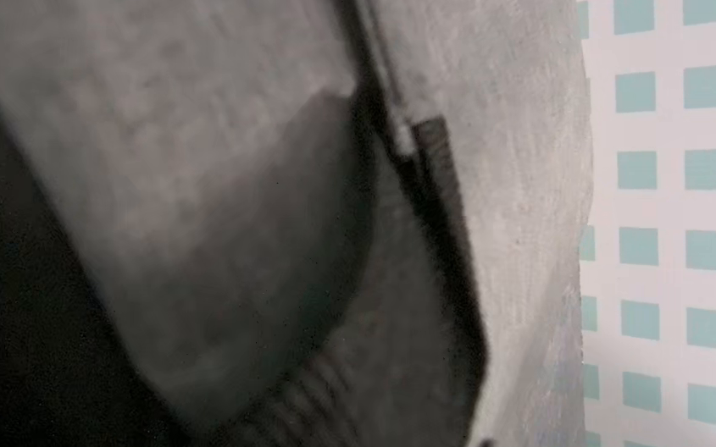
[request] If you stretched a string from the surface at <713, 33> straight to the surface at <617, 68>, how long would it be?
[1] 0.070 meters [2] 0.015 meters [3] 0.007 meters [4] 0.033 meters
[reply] 1
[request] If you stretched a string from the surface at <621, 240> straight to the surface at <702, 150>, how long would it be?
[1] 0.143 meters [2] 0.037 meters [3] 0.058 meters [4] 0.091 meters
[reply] 4
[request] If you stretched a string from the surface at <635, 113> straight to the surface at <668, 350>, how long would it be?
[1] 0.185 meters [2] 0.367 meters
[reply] 1
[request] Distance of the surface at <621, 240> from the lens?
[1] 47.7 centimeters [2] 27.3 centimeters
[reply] 1
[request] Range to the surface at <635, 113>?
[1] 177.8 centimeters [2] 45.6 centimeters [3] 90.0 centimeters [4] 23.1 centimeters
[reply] 2
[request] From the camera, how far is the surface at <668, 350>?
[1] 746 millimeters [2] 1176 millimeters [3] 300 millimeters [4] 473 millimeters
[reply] 4
